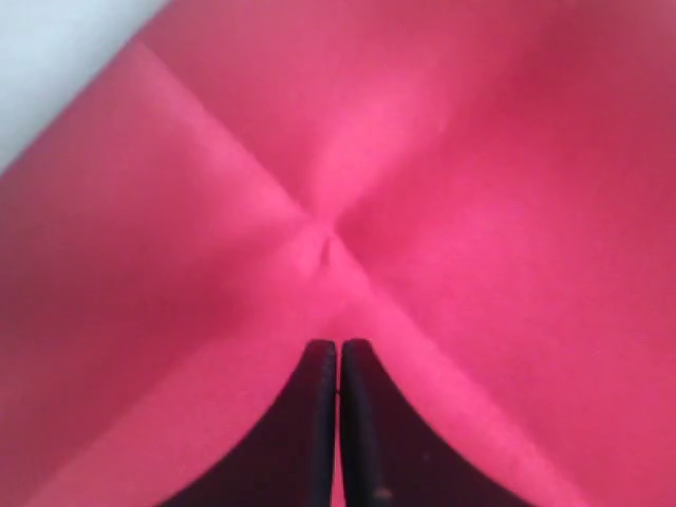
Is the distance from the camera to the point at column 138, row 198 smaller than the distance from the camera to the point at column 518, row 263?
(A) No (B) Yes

A

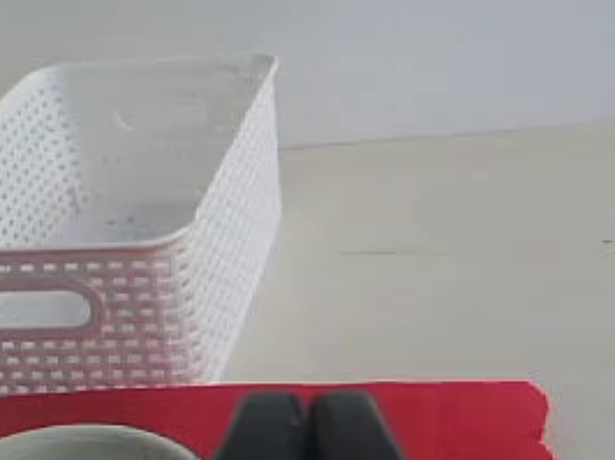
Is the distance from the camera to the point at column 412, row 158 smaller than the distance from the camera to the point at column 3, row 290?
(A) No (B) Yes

A

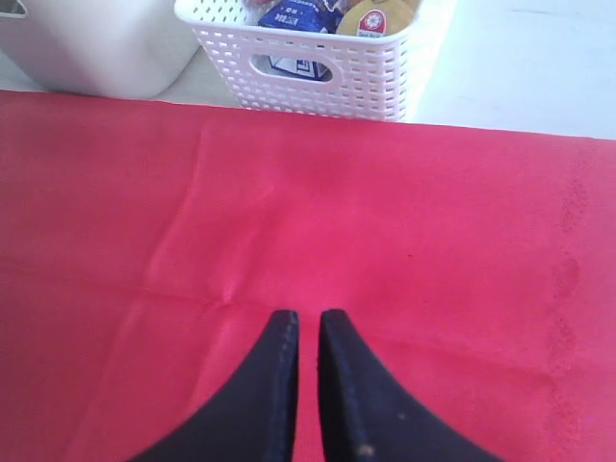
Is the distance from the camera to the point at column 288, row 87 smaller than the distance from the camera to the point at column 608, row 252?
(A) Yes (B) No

B

